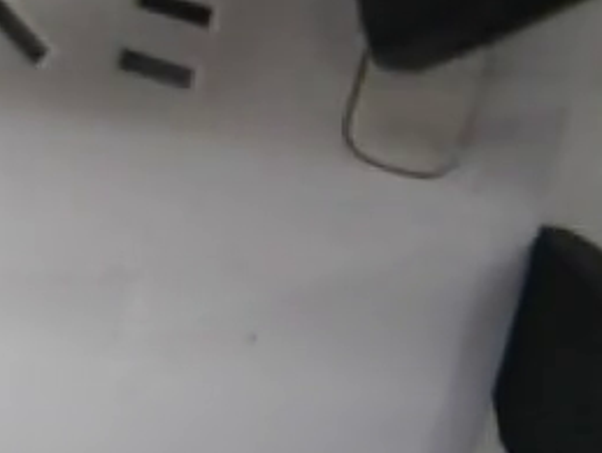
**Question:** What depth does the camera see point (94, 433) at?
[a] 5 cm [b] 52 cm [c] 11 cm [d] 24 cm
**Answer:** c

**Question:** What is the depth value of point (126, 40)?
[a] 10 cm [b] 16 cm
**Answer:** a

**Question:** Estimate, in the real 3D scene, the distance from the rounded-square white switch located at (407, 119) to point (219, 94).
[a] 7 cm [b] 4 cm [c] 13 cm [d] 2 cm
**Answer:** d

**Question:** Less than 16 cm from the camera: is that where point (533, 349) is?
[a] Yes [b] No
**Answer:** a

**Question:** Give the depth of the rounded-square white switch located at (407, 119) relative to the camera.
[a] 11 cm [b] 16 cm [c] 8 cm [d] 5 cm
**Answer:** a

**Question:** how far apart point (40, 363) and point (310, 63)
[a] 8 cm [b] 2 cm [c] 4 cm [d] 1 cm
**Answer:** c

